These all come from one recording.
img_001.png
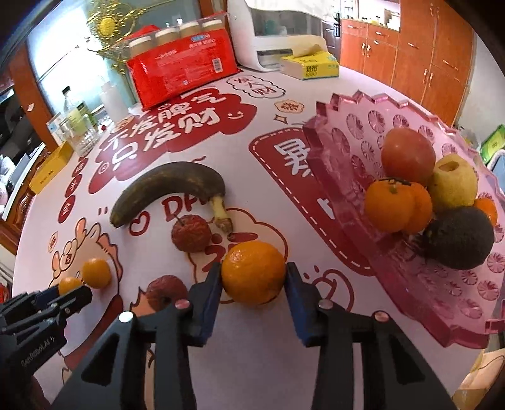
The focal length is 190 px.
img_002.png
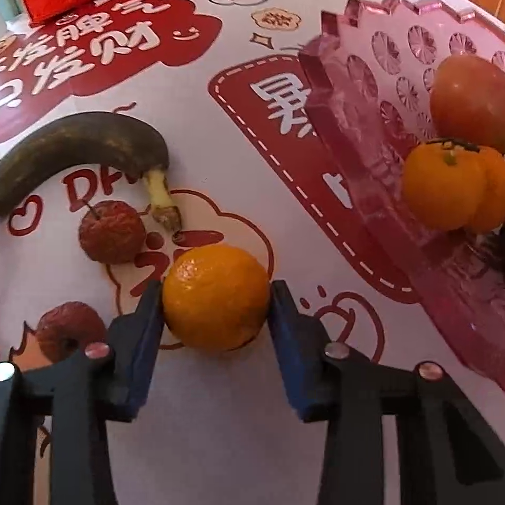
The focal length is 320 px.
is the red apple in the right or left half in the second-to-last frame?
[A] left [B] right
[B] right
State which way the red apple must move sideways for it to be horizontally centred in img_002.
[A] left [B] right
[A] left
